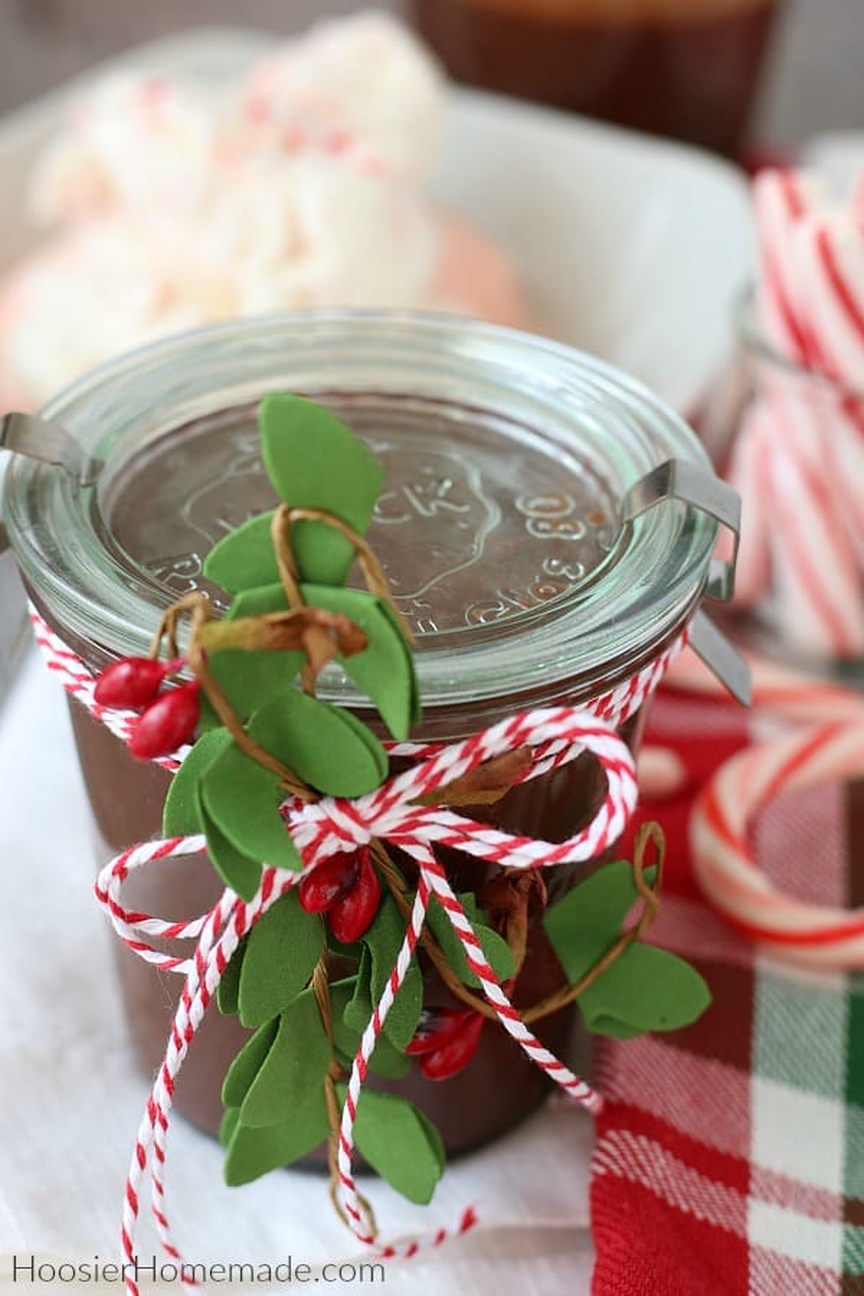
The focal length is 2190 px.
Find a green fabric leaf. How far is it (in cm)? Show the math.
Position in the image: (318, 480)
Edge pixels: (295, 396), (343, 582)
Size in pixels = √((343 - 295)² + (582 - 396)²) = 192 px
Actual size ≈ 2.2 cm
Depth = focal length · actual size / size in pixels = 2190 · 2.2 / 192 = 25.1 cm
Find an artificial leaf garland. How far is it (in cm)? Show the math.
Position in the image: (369, 890)
Edge pixels: (265, 401), (432, 1190)
Size in pixels = √((432 - 265)² + (1190 - 401)²) = 806 px
Actual size ≈ 10.0 cm
Depth = focal length · actual size / size in pixels = 2190 · 10.0 / 806 = 27.2 cm
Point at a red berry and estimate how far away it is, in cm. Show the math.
Position in the image: (356, 905)
Edge pixels: (342, 942), (372, 863)
Size in pixels = √((372 - 342)² + (942 - 863)²) = 85 px
Actual size ≈ 1.1 cm
Depth = focal length · actual size / size in pixels = 2190 · 1.1 / 85 = 28.3 cm
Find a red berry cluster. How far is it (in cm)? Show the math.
Position in the image: (151, 703)
Edge pixels: (115, 661), (185, 742)
Size in pixels = √((185 - 115)² + (742 - 661)²) = 107 px
Actual size ≈ 1.2 cm
Depth = focal length · actual size / size in pixels = 2190 · 1.2 / 107 = 24.6 cm
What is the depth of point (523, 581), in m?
0.302
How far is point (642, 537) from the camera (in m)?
0.300
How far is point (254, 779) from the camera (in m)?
0.259
